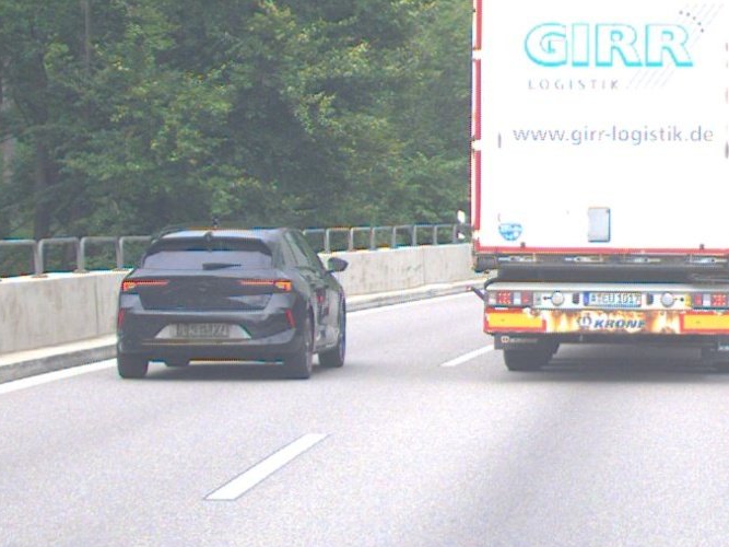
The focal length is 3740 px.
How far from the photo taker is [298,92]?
239 ft

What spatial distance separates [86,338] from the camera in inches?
1566

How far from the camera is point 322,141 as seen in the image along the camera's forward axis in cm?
7376

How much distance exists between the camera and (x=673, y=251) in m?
32.7

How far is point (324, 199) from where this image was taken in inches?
2922

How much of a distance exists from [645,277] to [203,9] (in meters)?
37.3

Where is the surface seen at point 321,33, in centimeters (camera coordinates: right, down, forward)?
(-81, -454, 7133)

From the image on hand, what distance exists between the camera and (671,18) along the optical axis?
107 feet

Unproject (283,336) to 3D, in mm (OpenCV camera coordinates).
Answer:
(-713, 551, 33125)

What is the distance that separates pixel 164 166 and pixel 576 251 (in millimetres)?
37174

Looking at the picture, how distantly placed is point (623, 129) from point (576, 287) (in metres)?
1.47

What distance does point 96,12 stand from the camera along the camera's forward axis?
78.2 meters

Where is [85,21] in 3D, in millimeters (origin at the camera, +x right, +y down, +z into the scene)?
(-5645, -5074, 76278)

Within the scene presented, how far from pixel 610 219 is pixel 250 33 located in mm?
40239

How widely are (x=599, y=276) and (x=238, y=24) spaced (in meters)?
39.4

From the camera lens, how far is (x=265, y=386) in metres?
32.5

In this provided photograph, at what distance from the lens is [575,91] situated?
32788mm
